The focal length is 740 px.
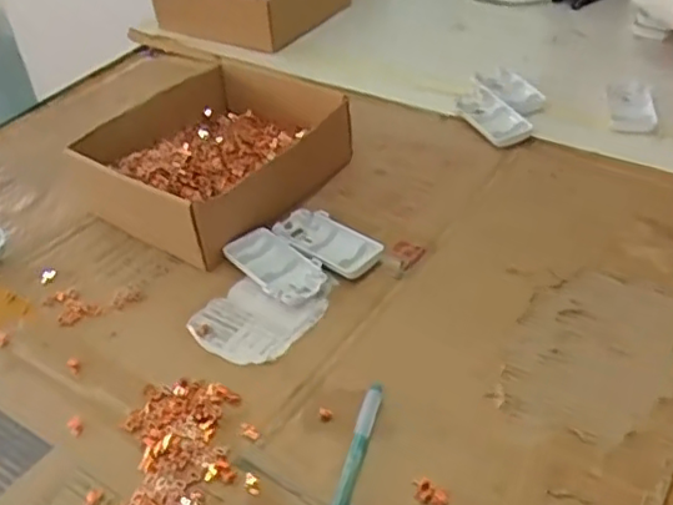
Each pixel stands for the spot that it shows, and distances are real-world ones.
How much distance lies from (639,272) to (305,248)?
0.271m

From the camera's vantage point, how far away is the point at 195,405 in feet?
1.645

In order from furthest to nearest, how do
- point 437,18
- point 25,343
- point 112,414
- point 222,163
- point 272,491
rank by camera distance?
point 437,18 > point 222,163 > point 25,343 > point 112,414 > point 272,491

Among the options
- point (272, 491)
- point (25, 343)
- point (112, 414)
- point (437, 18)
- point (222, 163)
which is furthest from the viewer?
point (437, 18)

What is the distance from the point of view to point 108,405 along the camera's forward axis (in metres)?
0.512

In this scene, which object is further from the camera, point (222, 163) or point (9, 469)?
point (222, 163)

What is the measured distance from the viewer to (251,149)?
0.697 m

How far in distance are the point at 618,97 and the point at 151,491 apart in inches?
23.61

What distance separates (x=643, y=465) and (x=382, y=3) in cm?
69.5

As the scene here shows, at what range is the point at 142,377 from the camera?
53.2 cm

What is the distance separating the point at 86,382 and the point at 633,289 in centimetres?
42.0

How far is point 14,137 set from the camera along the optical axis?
0.839m

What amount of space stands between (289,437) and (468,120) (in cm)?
40.4

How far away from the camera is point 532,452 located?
1.543 ft

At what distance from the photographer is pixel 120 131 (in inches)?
27.07

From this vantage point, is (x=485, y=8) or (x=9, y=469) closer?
(x=9, y=469)

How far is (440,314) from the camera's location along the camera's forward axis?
56.3 centimetres

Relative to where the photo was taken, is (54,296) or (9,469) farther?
(54,296)

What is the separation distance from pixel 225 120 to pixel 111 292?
246 mm

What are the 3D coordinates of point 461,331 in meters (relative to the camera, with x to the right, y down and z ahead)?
(0.093, 0.059, 0.553)

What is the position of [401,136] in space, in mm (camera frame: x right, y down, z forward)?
(66, -117, 746)

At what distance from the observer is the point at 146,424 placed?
492mm

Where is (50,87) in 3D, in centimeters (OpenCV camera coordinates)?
(-55.6, -32.1, 143.4)
